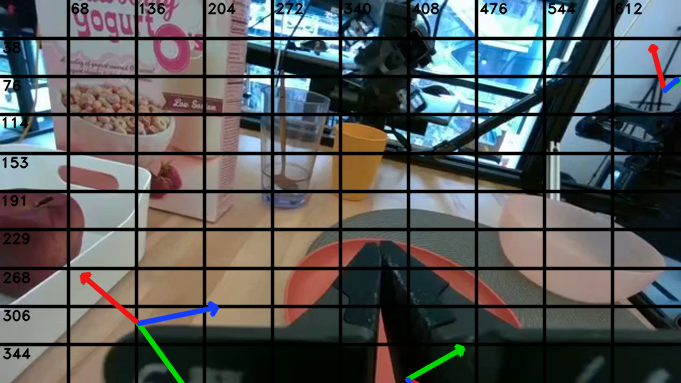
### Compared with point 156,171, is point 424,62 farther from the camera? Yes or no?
Yes.

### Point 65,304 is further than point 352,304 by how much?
0.161 meters.

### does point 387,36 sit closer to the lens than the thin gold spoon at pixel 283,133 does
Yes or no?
No.

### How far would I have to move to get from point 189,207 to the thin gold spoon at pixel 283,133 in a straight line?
0.140 meters.

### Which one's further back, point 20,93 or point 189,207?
Point 20,93.

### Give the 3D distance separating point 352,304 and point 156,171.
0.380 meters.

